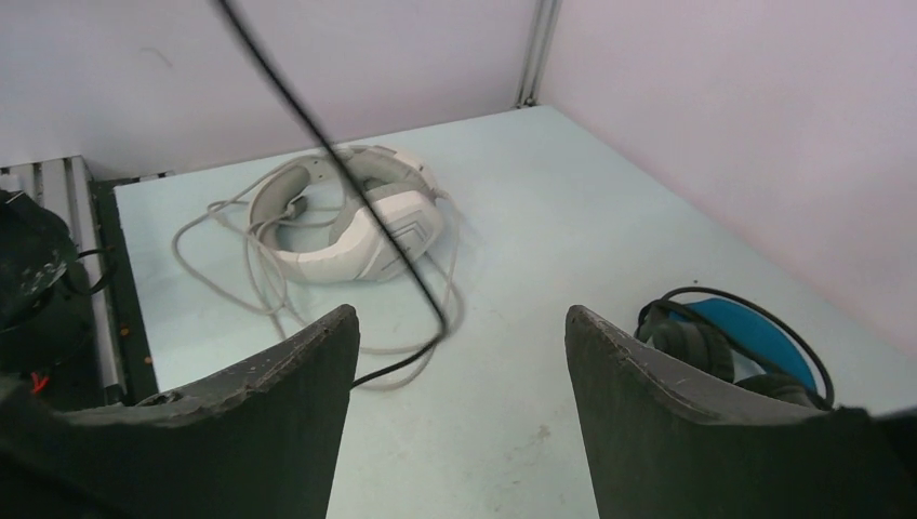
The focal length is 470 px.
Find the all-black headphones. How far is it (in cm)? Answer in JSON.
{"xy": [689, 340], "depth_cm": 37.6}
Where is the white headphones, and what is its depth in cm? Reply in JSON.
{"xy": [358, 256], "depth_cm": 44.6}
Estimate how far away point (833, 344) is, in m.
0.527
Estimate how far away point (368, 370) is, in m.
0.425
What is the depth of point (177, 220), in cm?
53.0
